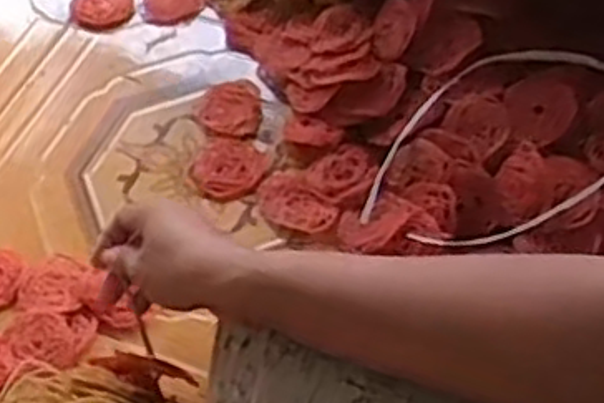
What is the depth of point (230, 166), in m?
0.833
